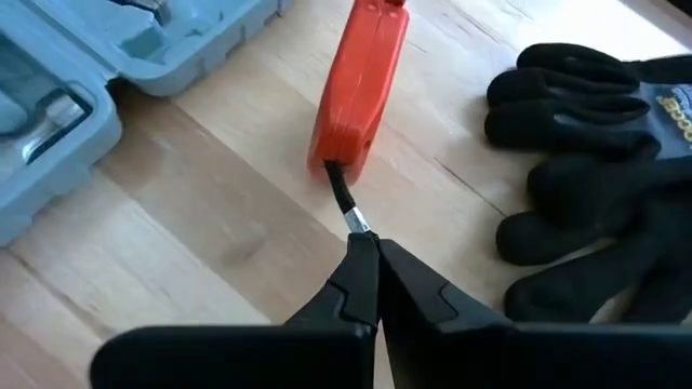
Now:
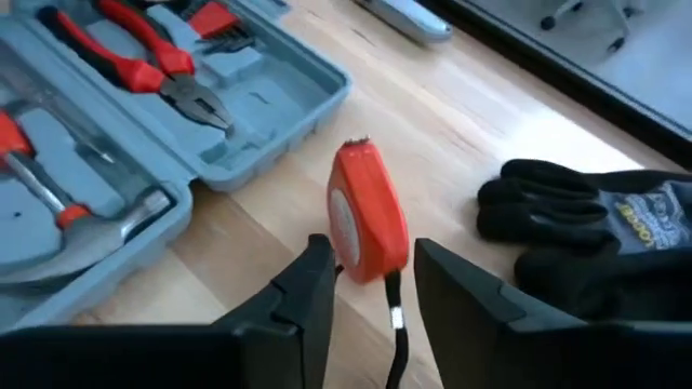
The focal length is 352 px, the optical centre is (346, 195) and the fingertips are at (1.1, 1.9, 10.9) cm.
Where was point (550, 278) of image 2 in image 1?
[571, 192]
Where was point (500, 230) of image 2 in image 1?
[513, 134]
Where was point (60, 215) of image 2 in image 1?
out of view
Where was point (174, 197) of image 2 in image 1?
[88, 103]
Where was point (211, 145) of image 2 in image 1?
[136, 31]
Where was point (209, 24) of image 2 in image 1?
out of view
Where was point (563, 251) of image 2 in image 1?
[589, 158]
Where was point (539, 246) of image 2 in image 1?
[560, 154]
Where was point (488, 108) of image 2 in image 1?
out of view
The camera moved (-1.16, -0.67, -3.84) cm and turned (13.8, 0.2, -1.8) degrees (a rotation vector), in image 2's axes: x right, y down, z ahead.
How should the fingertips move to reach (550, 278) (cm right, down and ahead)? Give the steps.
Match in image 1: (571, 192)
Lens distortion: small
Without the rotation = (571, 192) rotated by (-13.8, -0.2, 1.8) degrees = (575, 286)
Disparity in x = 575 - 550 = 25 px
Pixels from centre = 575 - 346 = 229 px
Depth = (focal length · move right - pixels from centre · move ahead) / disparity = (352 · (-1.16) - 229 · (-3.84)) / 25 = (-408.32 - (-879.36)) / 25 = 471.04 / 25 = 18.8 cm
Right of the camera = (x - centre x) · depth / focal length = (550 - 346) · 18.8 / 352 = 10.9 cm
Down from the camera = (y - centre y) · depth / focal length = (278 - 195) · 18.8 / 352 = 4.4 cm
Offset = (right, down, depth) - fingertips = (10.9, 4.4, 18.8) - (1.1, 1.9, 10.9) = (9.8, 2.5, 7.9) cm
If I closed now, would that point be between the fingertips? no
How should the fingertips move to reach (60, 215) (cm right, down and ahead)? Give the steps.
Match in image 1: out of view, so can't triangulate
Estimated depth ≈ 16.9 cm
Right of the camera ≈ -13.9 cm
Down from the camera ≈ 1.0 cm
Offset = (right, down, depth) - fingertips = (-13.9, 1.0, 16.9) - (1.1, 1.9, 10.9) = (-15.0, -0.9, 6.0) cm
If I closed now, would that point be between the fingertips? no
